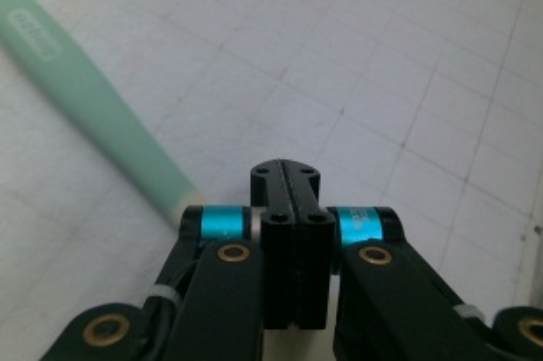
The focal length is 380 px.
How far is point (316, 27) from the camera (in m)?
0.149
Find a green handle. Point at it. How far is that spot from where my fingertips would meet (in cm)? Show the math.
Where the fingertips would meet: pixel (277, 200), depth ≈ 11.4 cm
Green handle: pixel (84, 97), depth ≈ 12.1 cm
Ahead = object depth − fingertip depth = 12.1 − 11.4 = 0.7 cm
Right of the fingertips ≈ -6.1 cm
Down from the fingertips ≈ -3.2 cm
Distance = √(ahead² + right² + down²) = √(0.7² + (-6.1)² + (-3.2)²) = 6.9 cm
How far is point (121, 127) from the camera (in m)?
0.119
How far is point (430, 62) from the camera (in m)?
0.149
